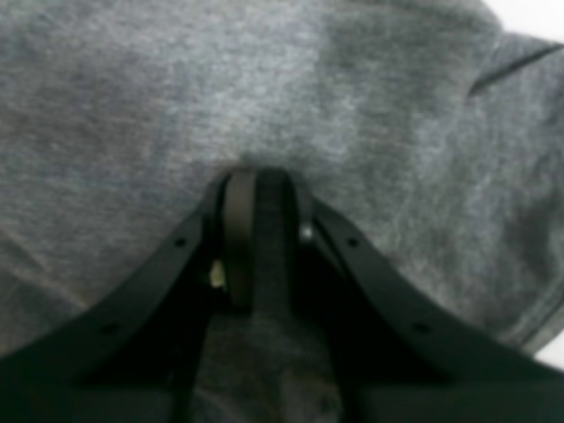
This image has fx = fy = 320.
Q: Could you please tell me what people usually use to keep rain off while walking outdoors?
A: An umbrella
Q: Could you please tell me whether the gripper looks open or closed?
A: Closed, or nearly so
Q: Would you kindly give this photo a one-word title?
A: Fabric
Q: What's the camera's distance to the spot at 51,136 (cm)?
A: 11.6cm.
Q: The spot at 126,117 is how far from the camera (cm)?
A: 11.6cm.
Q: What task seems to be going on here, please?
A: Handling a piece of fabric
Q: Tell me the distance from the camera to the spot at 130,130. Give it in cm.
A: 11.7cm.
